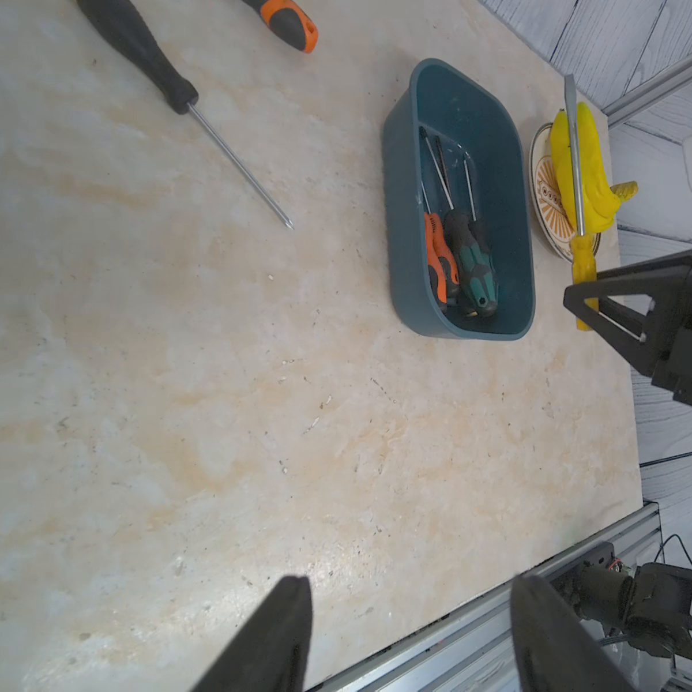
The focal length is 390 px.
Which side would I find the black-handled screwdriver seen at (x=119, y=25) on relative to my fingers, left or right?

Left

How far forward is the black-handled screwdriver seen at (x=119, y=25), measured from the fingertips along where the gripper points? (in cm) Roughly is fine.

Approximately 25 centimeters

As viewed from the wrist camera, by how much is the black-handled screwdriver seen at (x=119, y=25) above or below the gripper's line? (in cm) Roughly is fine.

Up 16 centimeters

